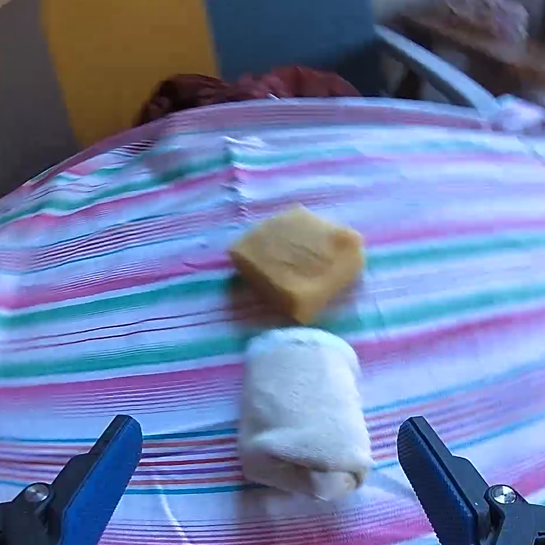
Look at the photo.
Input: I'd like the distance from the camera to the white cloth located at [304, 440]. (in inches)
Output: Roughly 5.3in
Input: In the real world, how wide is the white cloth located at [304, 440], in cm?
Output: Roughly 5.2cm
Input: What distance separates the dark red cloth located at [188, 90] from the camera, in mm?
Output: Roughly 466mm
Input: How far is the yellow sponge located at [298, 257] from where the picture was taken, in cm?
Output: Roughly 19.9cm
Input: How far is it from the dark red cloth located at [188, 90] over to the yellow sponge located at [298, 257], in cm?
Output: Roughly 44.3cm
